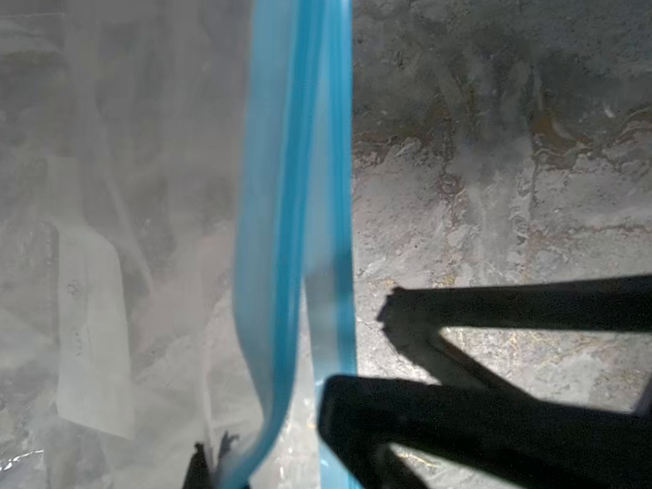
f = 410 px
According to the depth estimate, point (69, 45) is 7.4 in from the camera.
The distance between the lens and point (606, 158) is 9.3 in.
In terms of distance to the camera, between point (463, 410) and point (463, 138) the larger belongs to point (463, 138).
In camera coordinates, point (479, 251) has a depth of 9.2 in.
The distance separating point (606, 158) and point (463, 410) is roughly 8.0 in.
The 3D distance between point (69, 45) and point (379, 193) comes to 7.0 in.
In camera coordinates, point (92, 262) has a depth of 8.1 in.
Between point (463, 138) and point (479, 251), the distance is 2.1 in.
